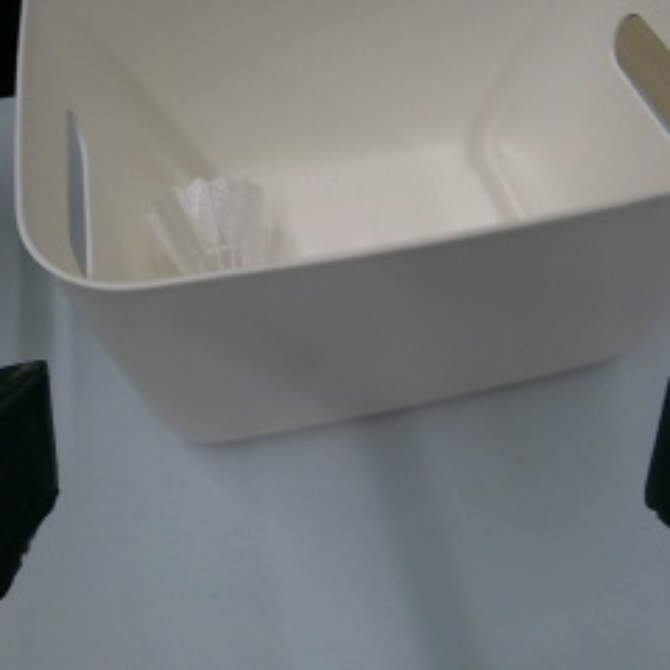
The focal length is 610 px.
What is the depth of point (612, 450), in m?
0.28
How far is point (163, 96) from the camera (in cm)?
31.8
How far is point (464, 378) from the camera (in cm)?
26.8
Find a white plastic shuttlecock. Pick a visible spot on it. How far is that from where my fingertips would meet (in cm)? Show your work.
Where the fingertips would meet: at (337, 370), depth ≈ 11.2 cm
White plastic shuttlecock: at (213, 230), depth ≈ 32.0 cm
Ahead = object depth - fingertip depth = 32.0 - 11.2 = 20.8 cm
Right of the fingertips ≈ -4.9 cm
Down from the fingertips ≈ -6.1 cm
Total distance = sqrt(ahead^2 + right^2 + down^2) = sqrt(20.8^2 + (-4.9)^2 + (-6.1)^2) = 22.2 cm
